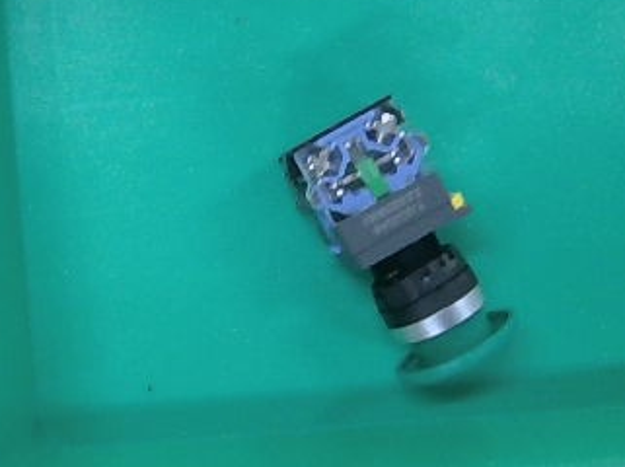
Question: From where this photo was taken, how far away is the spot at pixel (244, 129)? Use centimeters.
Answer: about 27.7 cm

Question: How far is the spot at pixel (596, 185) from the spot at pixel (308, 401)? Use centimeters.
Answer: about 11.4 cm

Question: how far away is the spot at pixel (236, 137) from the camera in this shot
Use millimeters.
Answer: about 277 mm

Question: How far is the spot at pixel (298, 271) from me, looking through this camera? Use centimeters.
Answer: about 28.2 cm

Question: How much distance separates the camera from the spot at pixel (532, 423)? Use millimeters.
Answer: about 291 mm

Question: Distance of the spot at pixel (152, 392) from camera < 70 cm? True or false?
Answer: true

